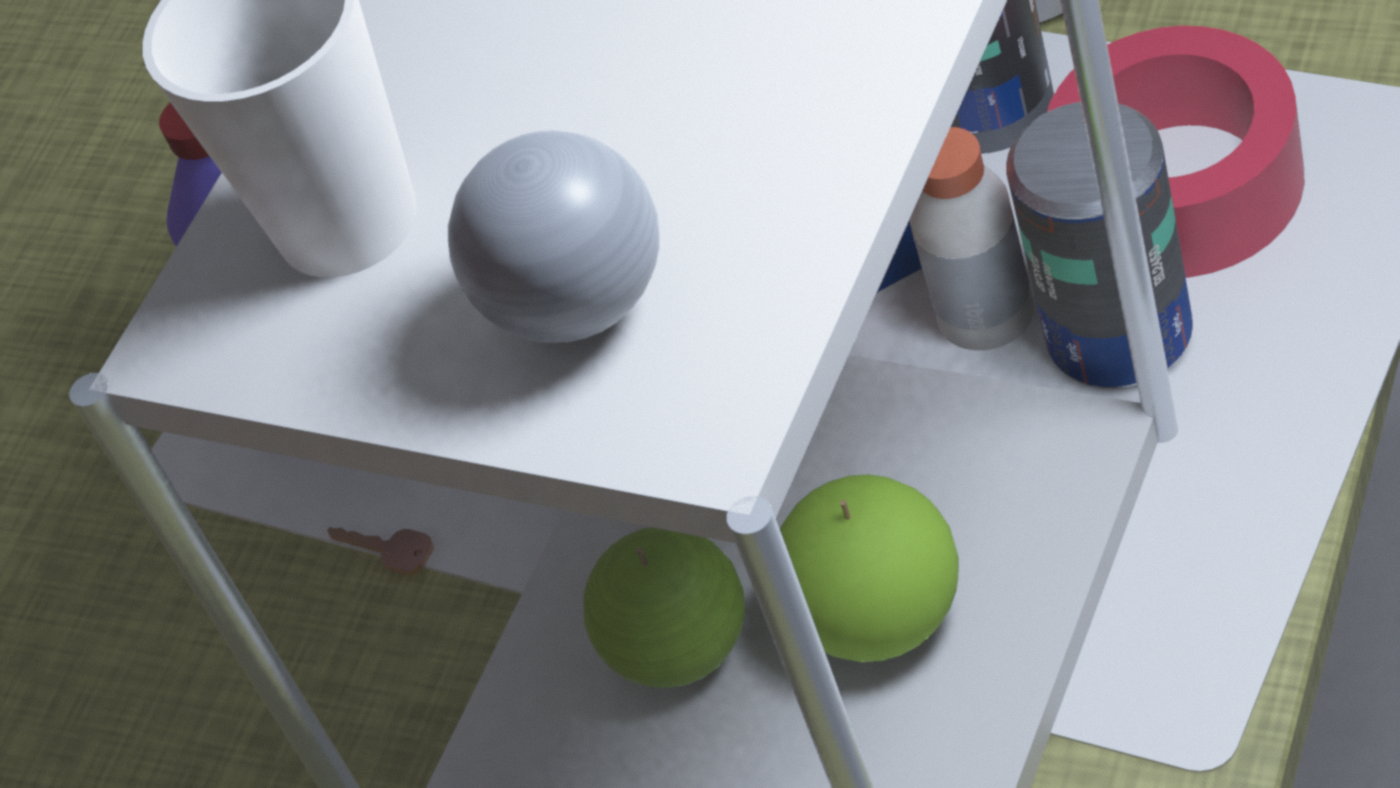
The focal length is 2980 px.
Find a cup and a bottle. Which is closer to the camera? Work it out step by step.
Cup: pixel (293, 127), depth ≈ 93.2 cm
Bottle: pixel (971, 249), depth ≈ 129.7 cm
Depths: 93.2 < 129.7
Closer: cup
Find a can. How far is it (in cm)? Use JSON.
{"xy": [1083, 247], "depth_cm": 124.2}
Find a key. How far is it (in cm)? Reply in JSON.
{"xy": [392, 549], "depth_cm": 135.4}
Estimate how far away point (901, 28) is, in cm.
100.7
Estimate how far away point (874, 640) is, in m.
1.197
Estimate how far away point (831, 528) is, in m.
1.196
